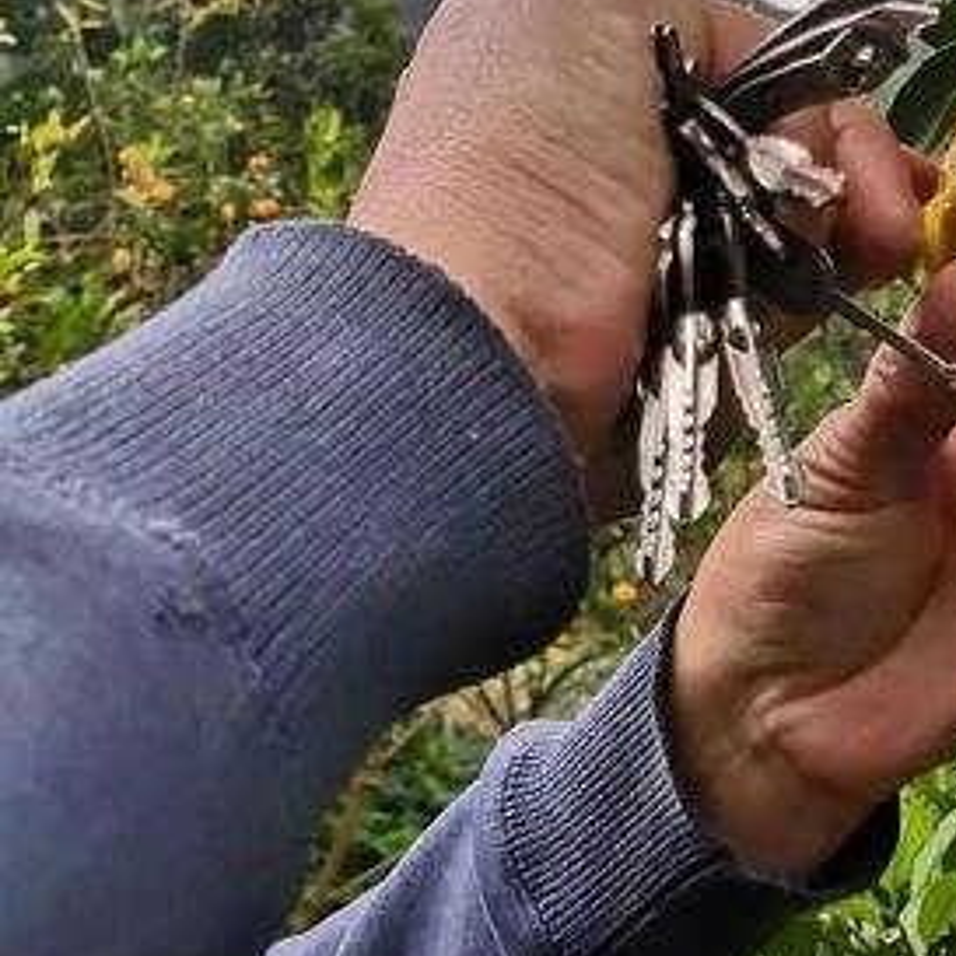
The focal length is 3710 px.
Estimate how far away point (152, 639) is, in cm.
59.3
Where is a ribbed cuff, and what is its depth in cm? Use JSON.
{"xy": [649, 852], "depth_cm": 83.9}
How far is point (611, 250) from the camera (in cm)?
67.7
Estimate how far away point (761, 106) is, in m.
0.68
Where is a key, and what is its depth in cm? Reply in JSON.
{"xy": [656, 418], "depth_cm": 66.2}
